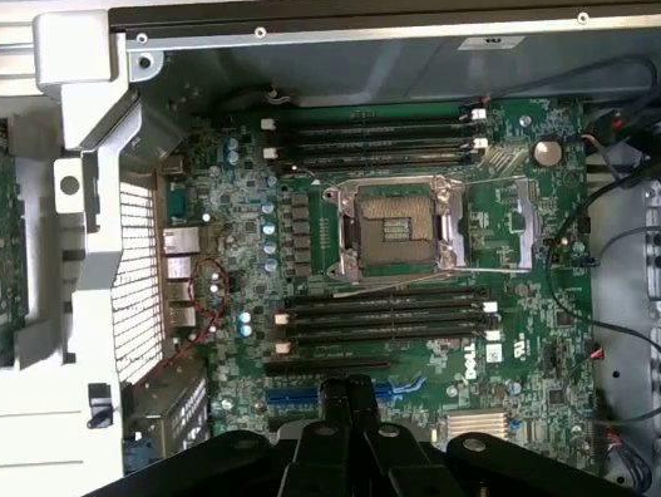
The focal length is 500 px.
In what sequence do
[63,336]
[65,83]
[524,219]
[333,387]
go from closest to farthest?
[333,387] < [65,83] < [524,219] < [63,336]

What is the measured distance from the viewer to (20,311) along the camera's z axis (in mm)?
336

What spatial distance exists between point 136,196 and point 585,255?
1.022 feet

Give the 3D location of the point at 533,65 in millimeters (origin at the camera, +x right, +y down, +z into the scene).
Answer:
(119, -107, 292)

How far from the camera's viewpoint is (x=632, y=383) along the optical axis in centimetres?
37.8

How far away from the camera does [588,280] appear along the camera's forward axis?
368 millimetres

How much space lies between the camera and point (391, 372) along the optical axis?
0.363m

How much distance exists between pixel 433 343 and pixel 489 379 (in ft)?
0.164

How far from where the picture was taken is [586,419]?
1.221ft

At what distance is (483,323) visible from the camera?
0.360 meters

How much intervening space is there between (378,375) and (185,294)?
15.0 centimetres

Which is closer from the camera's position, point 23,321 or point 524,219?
point 524,219

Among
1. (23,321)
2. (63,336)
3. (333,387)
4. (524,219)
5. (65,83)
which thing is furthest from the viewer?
(63,336)

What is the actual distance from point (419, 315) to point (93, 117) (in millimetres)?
250

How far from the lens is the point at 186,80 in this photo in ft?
0.853

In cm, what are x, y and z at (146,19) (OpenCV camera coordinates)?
(-7.7, -9.6, 20.1)

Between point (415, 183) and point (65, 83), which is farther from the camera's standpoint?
point (415, 183)

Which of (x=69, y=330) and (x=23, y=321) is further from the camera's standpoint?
(x=69, y=330)

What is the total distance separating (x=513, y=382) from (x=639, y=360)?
3.85 inches

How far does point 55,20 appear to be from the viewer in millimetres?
200

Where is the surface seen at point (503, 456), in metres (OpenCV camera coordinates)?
(0.034, 0.041, 0.099)

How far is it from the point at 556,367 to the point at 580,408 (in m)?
0.036

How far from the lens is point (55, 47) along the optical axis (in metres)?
0.200
